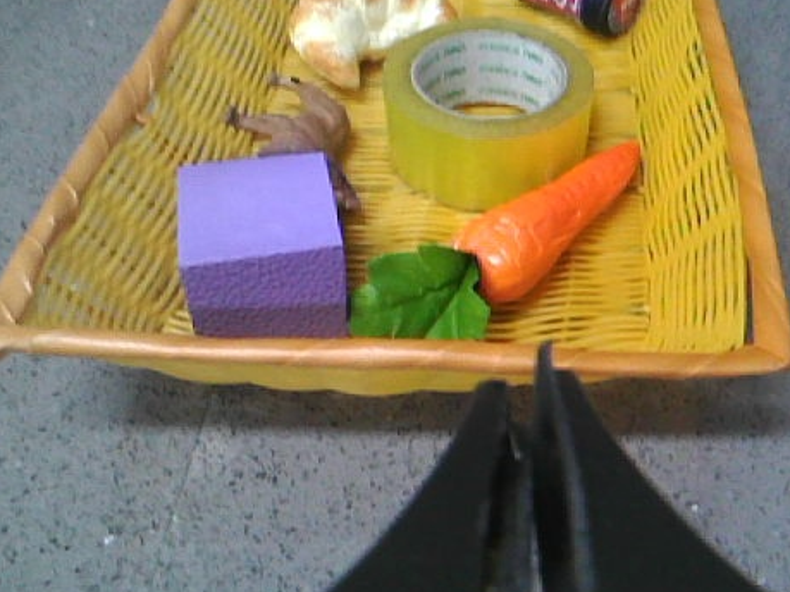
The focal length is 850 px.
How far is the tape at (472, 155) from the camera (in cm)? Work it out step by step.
Physical span ~ 10.1 cm
Opposite edges: (386, 114), (589, 114)
Apparent span = 589 - 386 = 203 px
Depth = focal length * physical span / apparent span = 850 * 10.1 / 203 = 42.3 cm
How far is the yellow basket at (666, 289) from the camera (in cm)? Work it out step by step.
Physical span ~ 29.6 cm
Opposite edges: (96, 121), (755, 153)
Apparent span = sqrt((755 - 96)**2 + (153 - 121)**2) = 660 px
Depth = focal length * physical span / apparent span = 850 * 29.6 / 660 = 38.1 cm
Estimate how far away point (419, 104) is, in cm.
41.7
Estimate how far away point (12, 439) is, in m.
0.343
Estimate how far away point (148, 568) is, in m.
0.309
